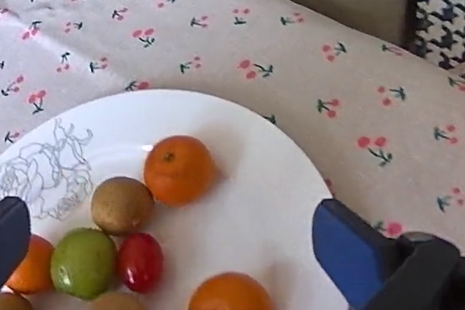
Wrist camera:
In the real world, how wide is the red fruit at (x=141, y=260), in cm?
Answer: About 2.0 cm.
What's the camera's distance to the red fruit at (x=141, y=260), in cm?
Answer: About 23.0 cm.
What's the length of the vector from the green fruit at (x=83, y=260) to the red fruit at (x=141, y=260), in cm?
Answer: About 2.5 cm.
